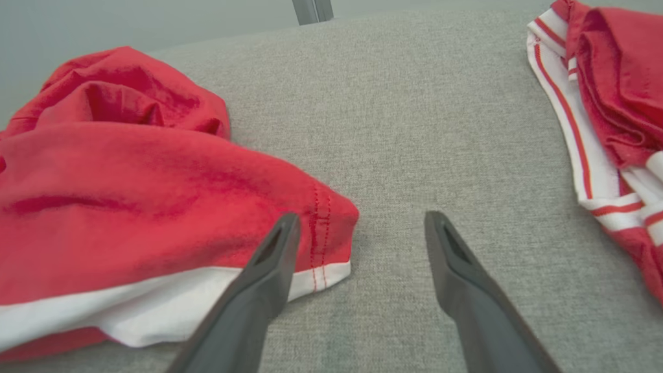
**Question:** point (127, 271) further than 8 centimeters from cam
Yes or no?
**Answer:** Yes.

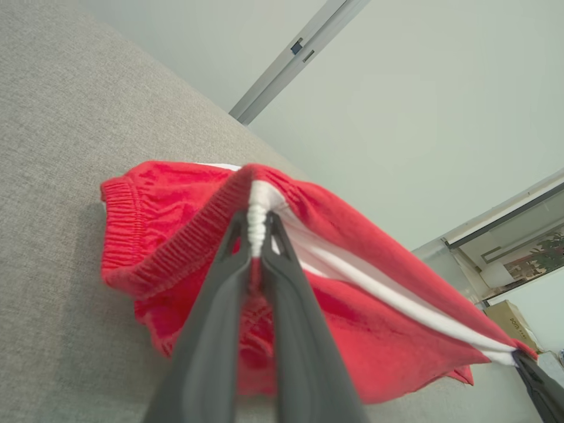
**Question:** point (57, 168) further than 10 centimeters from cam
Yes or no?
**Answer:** Yes.

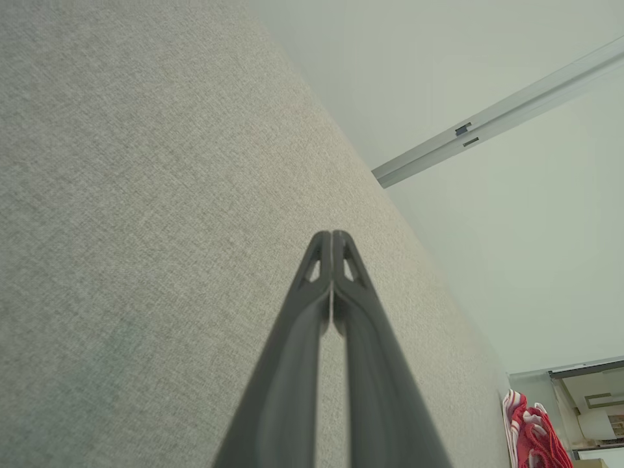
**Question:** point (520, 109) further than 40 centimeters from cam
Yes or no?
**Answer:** Yes.

